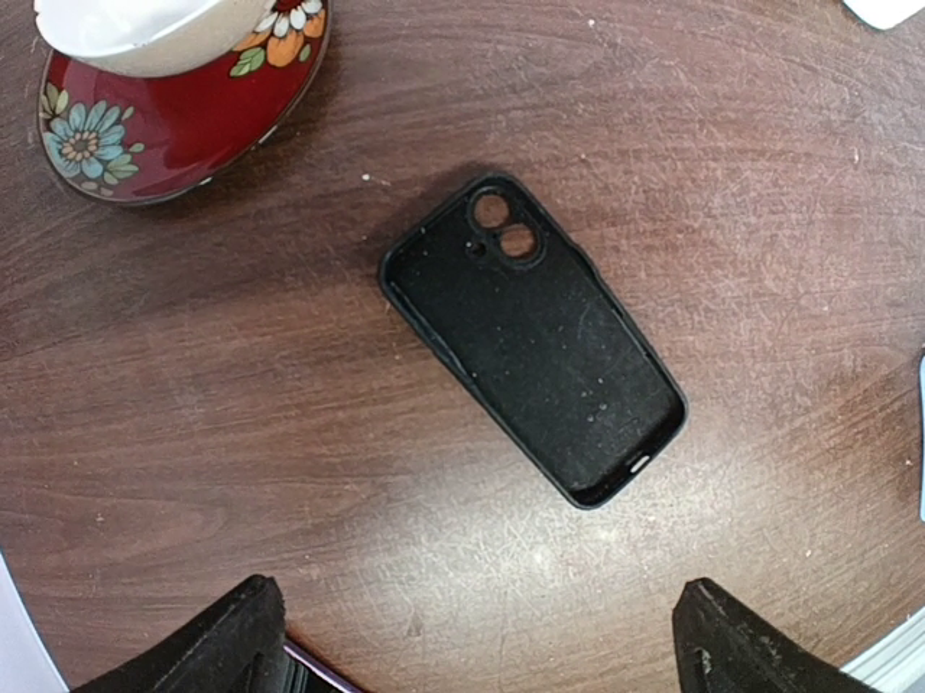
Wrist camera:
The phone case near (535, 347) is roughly 3 in across.
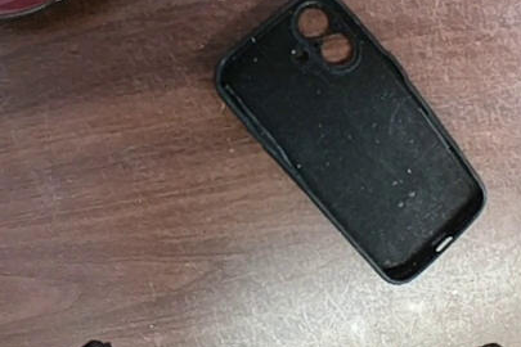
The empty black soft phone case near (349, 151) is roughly 3 in across.
